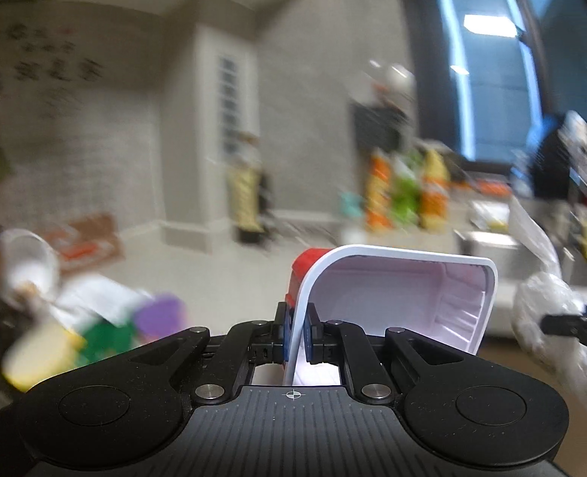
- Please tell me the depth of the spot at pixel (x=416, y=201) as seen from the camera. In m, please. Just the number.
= 0.742
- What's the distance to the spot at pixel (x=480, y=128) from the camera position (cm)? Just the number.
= 80.5
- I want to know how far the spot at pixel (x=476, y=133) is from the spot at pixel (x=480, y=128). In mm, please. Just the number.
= 26
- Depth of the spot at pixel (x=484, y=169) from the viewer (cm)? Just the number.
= 80.6
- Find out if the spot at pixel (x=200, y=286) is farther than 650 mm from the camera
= no
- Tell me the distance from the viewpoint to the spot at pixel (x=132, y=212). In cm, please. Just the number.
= 63.6
